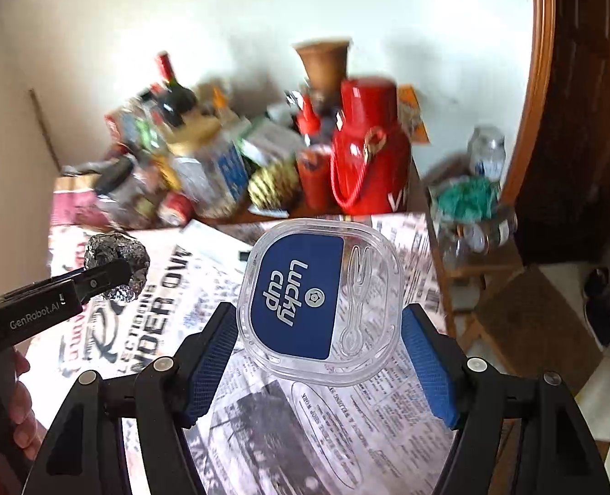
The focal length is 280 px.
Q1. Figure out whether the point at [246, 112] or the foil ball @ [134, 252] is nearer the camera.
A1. The foil ball @ [134, 252].

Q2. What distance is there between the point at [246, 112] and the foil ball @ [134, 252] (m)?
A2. 0.561 m.

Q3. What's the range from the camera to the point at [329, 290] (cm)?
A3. 11.5 cm.

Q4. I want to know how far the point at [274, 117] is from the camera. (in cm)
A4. 53.0 cm.

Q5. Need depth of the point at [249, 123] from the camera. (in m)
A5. 0.506 m.

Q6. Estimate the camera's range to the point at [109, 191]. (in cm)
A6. 37.5 cm.

